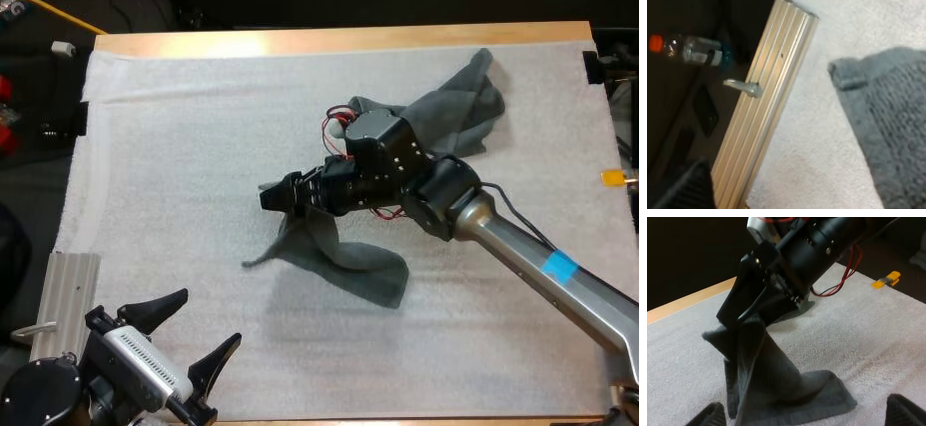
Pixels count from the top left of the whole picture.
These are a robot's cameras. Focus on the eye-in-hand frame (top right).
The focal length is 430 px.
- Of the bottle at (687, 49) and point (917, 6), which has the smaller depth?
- That would be point (917, 6).
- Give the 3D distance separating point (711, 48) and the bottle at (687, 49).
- It comes to 5.9 centimeters.
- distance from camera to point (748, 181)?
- 56.0 centimeters.
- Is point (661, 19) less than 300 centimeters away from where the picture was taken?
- yes
